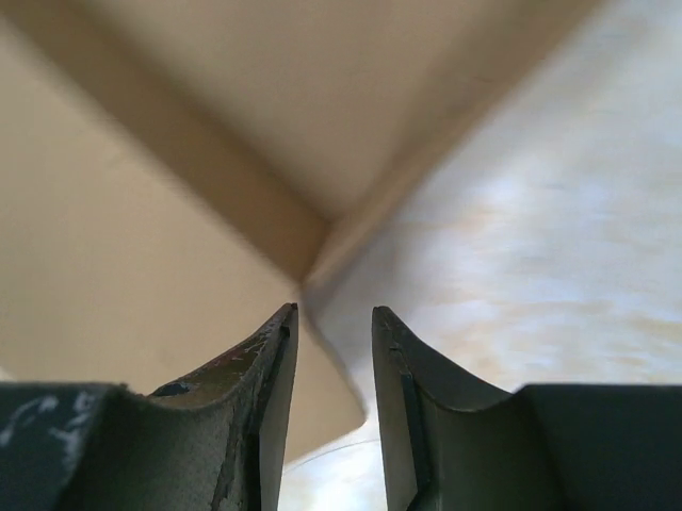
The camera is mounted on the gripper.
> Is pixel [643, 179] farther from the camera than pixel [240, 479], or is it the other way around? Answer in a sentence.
Given pixel [643, 179] and pixel [240, 479], the farther one from the lens is pixel [643, 179].
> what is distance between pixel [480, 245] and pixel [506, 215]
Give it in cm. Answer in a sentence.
In the real scene, pixel [480, 245] and pixel [506, 215] are separated by 2 centimetres, point to point.
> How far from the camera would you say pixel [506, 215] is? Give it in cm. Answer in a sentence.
Pixel [506, 215] sits 19 centimetres from the camera.
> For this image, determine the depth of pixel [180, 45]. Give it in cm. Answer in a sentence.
From the viewpoint of this photo, pixel [180, 45] is 19 centimetres away.
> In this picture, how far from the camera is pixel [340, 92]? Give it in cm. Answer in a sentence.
Along the camera's viewing axis, pixel [340, 92] is 18 centimetres out.
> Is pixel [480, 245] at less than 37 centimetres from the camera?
yes
